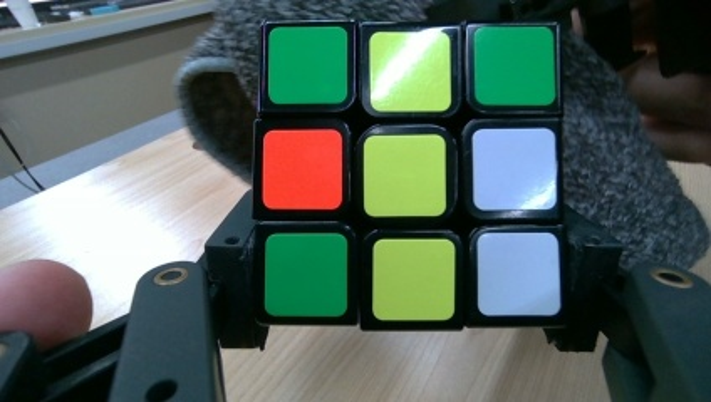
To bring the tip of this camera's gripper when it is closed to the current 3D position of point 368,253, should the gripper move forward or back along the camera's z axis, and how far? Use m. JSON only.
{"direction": "back", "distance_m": 0.037}

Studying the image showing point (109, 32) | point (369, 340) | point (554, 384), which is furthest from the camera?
point (109, 32)

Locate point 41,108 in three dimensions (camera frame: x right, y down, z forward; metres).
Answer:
(-1.055, -0.313, 1.213)

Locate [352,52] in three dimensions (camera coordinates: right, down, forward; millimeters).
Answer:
(0, -31, 75)

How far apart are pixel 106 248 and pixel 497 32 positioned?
343 millimetres

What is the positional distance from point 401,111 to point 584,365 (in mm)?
184

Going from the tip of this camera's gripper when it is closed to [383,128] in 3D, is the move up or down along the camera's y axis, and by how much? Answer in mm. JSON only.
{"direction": "up", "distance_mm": 23}

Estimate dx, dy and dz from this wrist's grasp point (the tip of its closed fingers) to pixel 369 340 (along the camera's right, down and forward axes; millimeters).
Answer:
(-1, 73, 96)

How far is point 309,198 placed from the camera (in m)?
0.08

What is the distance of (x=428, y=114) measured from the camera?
0.08 metres

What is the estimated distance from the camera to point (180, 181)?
1.283ft

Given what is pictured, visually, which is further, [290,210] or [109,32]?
[109,32]

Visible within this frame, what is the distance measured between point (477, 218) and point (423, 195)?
12mm

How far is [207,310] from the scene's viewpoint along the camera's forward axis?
62mm

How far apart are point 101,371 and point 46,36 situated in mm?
1570

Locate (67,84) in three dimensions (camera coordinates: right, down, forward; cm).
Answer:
(-100.1, -40.6, 125.8)

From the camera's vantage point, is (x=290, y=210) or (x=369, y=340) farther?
(x=369, y=340)

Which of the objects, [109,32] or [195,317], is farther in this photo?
[109,32]

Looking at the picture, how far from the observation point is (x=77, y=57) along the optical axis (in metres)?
1.26

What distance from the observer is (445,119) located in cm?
7.6

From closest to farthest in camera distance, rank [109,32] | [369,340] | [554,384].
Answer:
[554,384] < [369,340] < [109,32]

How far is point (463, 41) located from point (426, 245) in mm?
43

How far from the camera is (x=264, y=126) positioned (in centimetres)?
7.8

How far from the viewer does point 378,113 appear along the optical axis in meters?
0.08

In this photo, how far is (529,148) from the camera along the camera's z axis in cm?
7.4

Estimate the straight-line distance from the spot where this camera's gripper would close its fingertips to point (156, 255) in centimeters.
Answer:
25.0

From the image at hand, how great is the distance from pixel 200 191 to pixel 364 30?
1.096 ft
